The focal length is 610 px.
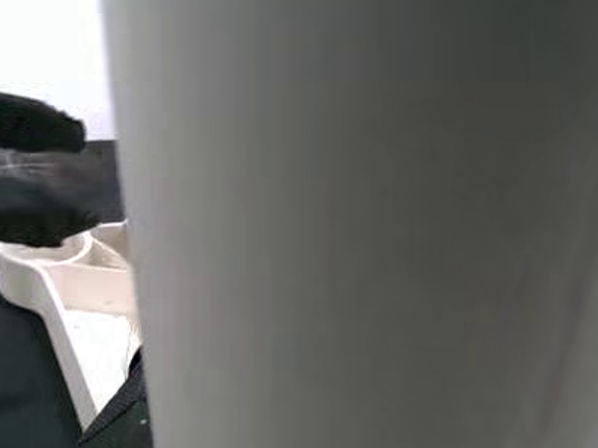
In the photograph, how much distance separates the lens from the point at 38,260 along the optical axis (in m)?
0.340

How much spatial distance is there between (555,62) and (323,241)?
0.064ft

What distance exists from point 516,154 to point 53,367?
321 millimetres

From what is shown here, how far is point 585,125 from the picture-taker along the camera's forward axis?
41 mm

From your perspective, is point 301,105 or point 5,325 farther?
point 5,325

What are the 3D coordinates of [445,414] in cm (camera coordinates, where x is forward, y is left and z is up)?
(4.9, -1.2, -1.5)

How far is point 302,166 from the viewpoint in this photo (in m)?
0.044

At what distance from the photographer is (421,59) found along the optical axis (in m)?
0.040

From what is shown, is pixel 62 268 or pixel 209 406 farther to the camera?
pixel 62 268

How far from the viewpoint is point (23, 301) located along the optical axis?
33.3 centimetres

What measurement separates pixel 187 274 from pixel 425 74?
0.083 ft

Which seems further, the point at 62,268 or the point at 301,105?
the point at 62,268

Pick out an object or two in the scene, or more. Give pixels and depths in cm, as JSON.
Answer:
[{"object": "leg", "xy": [421, 251], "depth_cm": 4.4}]

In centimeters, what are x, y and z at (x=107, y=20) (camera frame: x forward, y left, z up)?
(4.9, 1.6, 1.7)

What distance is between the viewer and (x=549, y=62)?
4.0cm

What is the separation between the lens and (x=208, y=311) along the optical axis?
5.1 cm

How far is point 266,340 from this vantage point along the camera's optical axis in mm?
50

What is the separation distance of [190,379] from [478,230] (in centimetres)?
2.9
